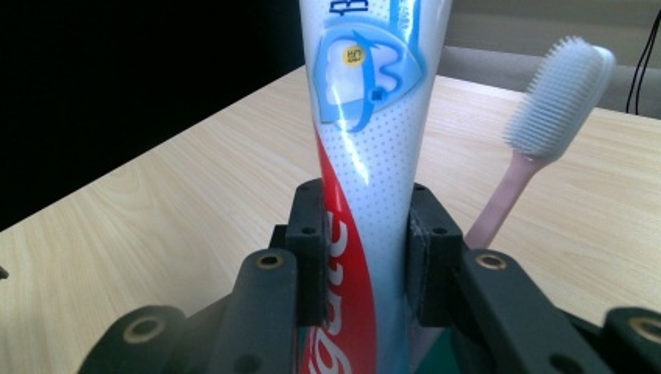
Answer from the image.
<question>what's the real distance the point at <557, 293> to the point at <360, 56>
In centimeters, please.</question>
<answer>19.4 centimeters</answer>
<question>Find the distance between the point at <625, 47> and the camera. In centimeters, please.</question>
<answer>99.3 centimeters</answer>
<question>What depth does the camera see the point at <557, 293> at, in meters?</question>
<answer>0.194 meters</answer>
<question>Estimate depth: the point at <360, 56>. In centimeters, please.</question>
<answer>7.7 centimeters</answer>
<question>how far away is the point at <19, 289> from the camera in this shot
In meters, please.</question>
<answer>0.281 meters</answer>
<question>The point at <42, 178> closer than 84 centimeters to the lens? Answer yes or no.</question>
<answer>yes</answer>
